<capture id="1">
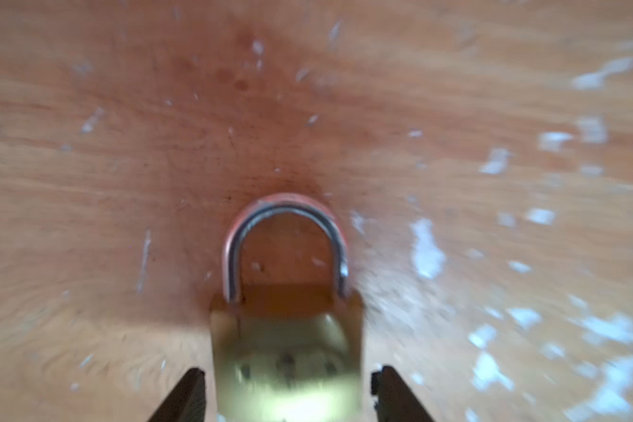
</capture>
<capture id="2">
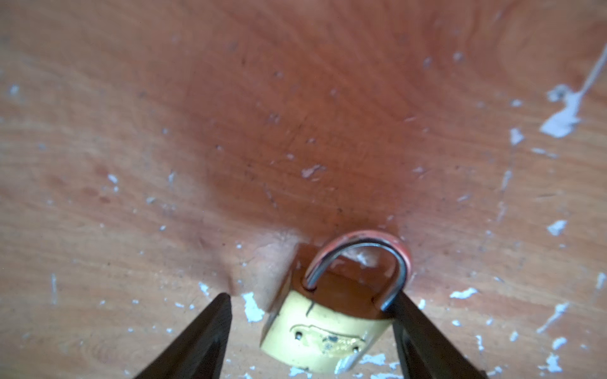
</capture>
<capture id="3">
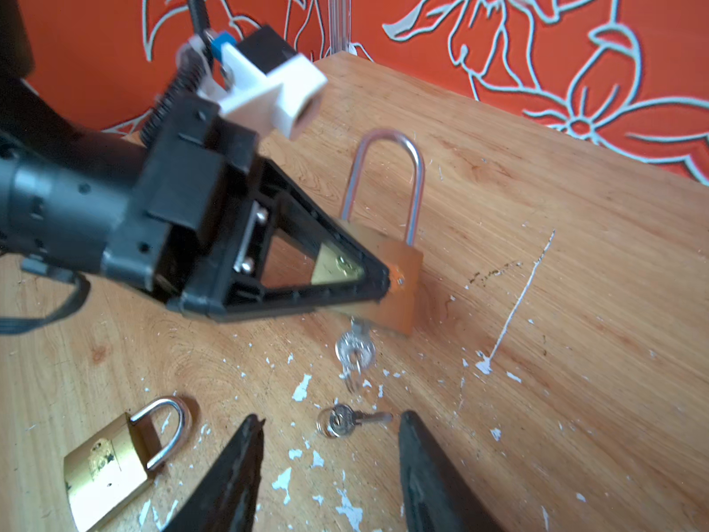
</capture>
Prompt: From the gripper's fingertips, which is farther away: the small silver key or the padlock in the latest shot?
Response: The padlock.

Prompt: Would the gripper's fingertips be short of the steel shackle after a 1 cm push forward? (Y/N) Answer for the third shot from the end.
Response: Y.

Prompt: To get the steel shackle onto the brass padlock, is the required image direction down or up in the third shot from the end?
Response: Down.

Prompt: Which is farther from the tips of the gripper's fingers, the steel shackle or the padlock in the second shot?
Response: The steel shackle.

